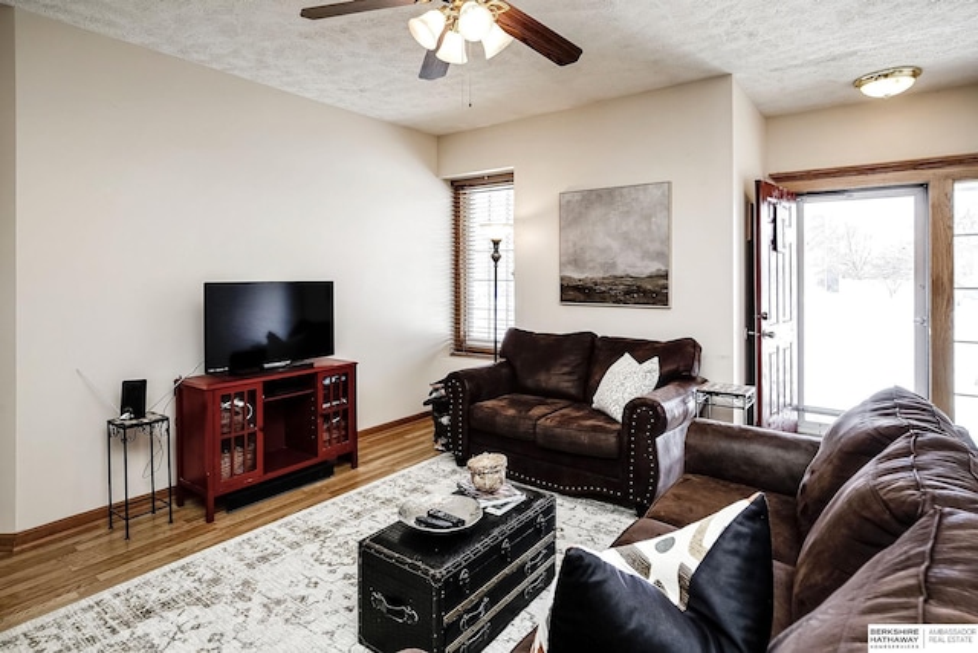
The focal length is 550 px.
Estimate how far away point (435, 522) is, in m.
2.067
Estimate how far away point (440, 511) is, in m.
2.186
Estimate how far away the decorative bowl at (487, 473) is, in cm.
239.1
